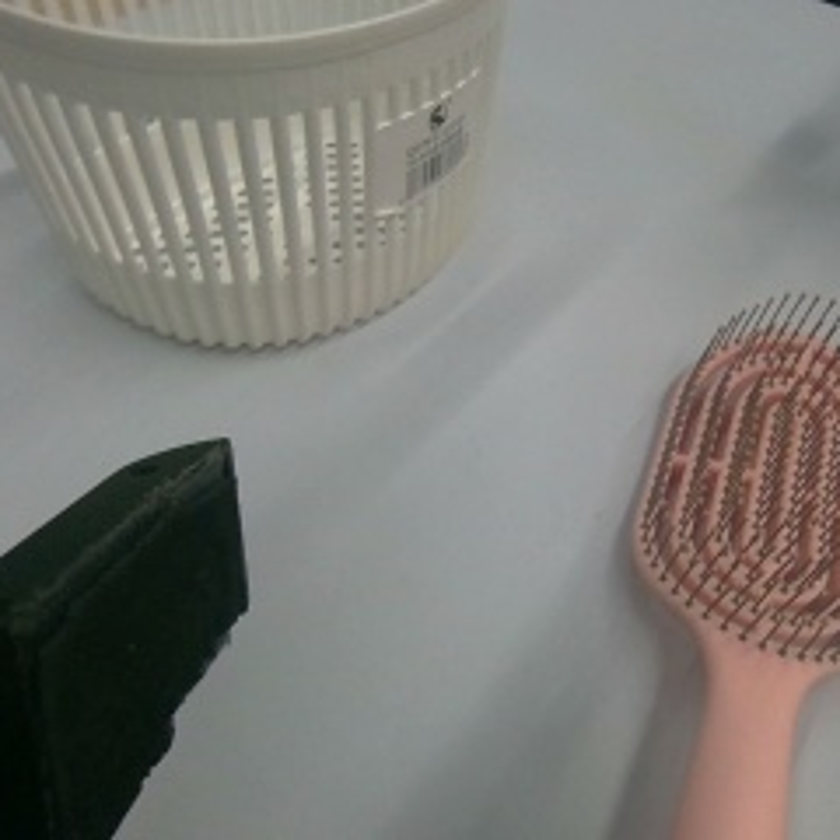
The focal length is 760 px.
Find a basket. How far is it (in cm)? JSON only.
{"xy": [246, 134], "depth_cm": 17.9}
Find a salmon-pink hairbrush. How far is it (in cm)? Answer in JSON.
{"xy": [775, 498], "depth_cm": 21.9}
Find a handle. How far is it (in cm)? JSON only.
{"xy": [736, 796], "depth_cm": 15.5}
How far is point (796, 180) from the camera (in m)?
0.360
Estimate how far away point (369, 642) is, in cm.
19.1
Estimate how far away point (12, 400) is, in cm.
22.1
